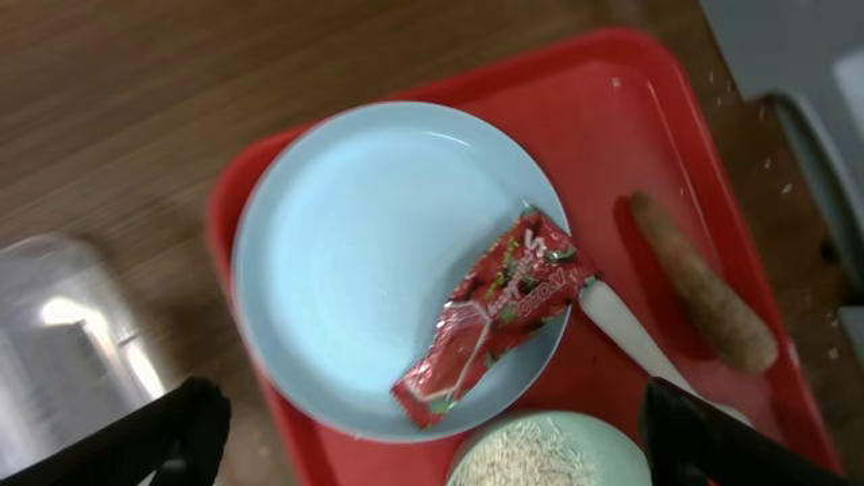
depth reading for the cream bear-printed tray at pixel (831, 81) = no cream bear-printed tray in view
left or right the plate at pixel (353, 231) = left
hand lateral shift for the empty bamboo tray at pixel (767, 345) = not in view
